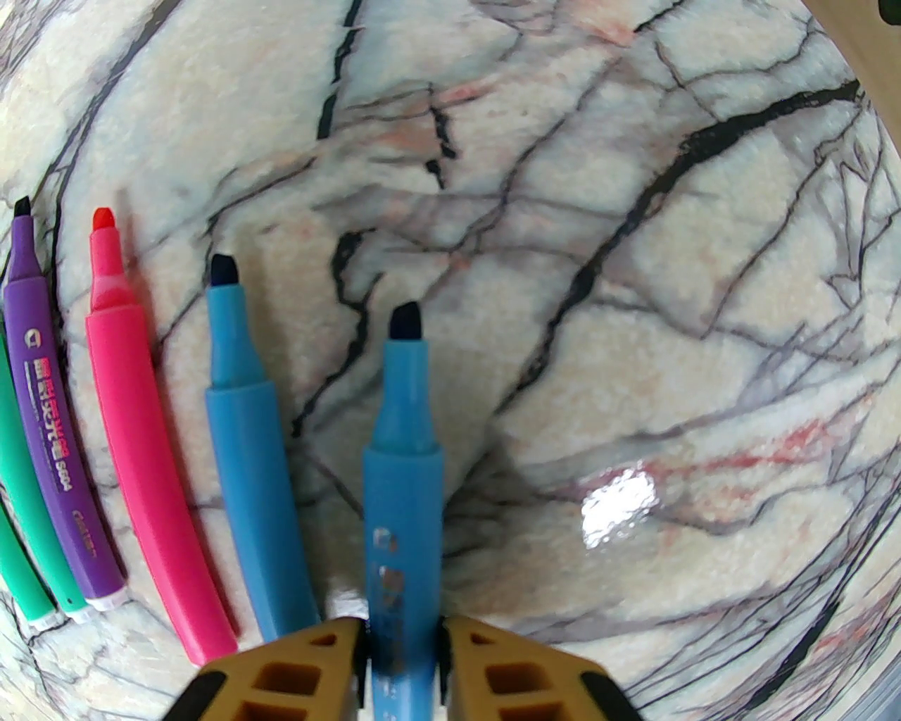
**Question:** Does moving the blue marker at 242,406 to the image centre require increasing its x-coordinate?
**Answer:** Yes.

**Question:** Scanning the image column by column from left to right, which do you reach first, the green marker at 17,472 or the blue marker at 242,406?
**Answer:** The green marker.

